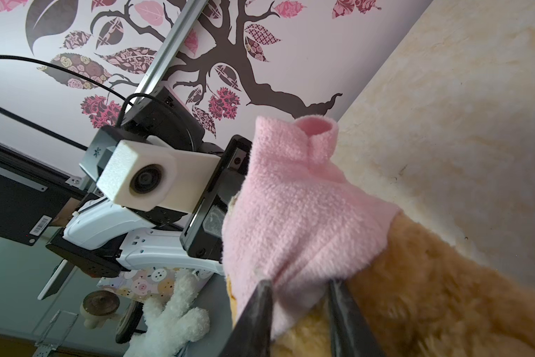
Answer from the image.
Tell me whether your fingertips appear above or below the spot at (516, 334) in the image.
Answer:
Above
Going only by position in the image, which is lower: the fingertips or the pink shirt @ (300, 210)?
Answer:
The fingertips
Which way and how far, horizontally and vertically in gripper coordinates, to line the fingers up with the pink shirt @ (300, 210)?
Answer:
Right 2 mm and up 24 mm
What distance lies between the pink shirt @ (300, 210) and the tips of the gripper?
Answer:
Around 29 mm
